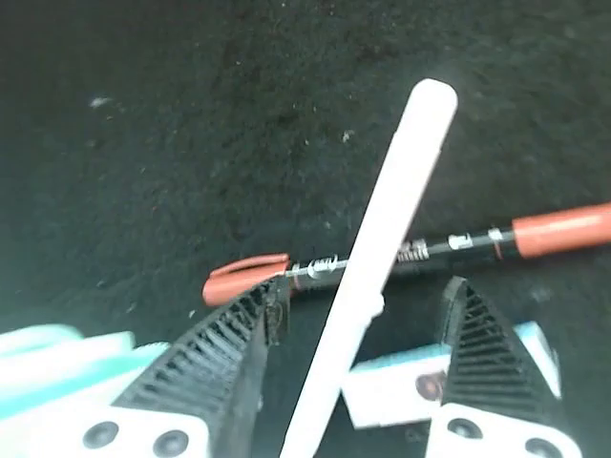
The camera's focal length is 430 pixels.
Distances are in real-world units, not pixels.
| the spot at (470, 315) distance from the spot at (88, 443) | 4 inches |
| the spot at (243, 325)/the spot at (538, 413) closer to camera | The spot at (538, 413) |
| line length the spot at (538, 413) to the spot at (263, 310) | 3 inches |
